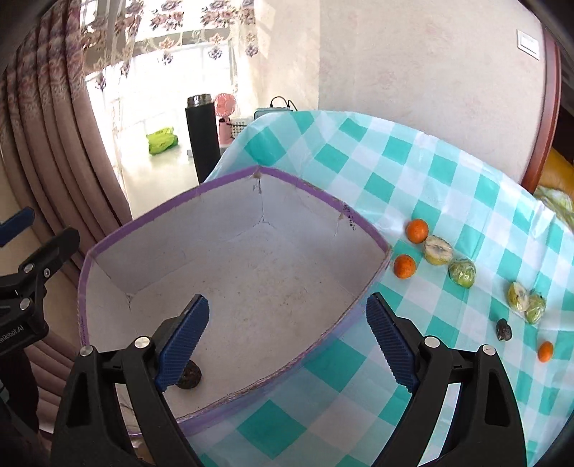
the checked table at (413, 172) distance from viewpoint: 40.4cm
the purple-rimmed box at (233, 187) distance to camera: 33.0cm
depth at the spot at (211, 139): 42.3cm
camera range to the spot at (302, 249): 35.5cm
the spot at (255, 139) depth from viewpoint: 33.5cm
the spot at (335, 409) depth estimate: 19.1cm
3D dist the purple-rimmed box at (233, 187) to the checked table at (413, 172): 36.3cm
